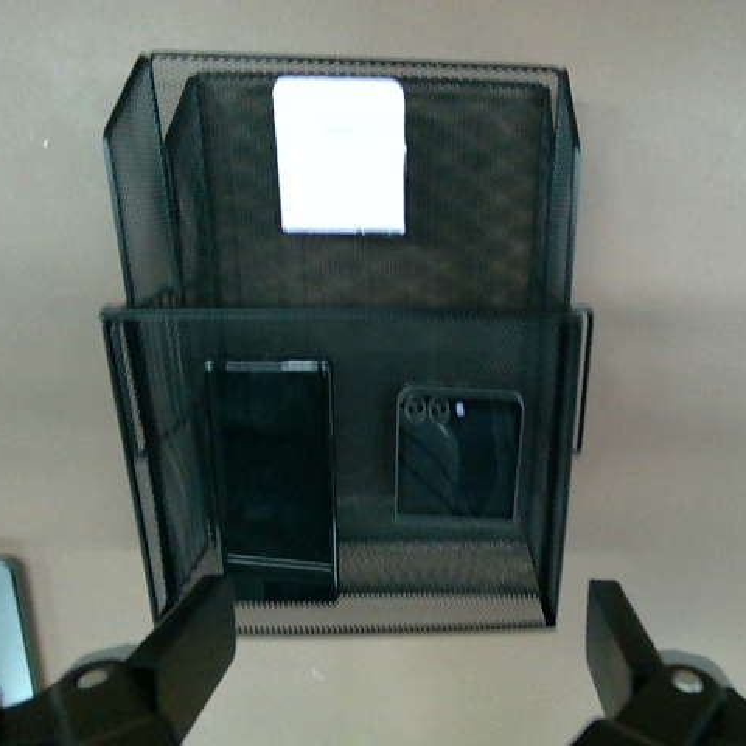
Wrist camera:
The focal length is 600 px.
1. how much further forward from fingertips to the slab at pixel (274, 476)
No need to be exact.
20 cm from the fingertips.
2. What's the lateral misalignment of the organizer at pixel (563, 204) relative to the jaws? No need to be exact.
Something like 8 cm to the right.
3. Left or right: where is the slab at pixel (274, 476) relative to the jaws?
Should be left.
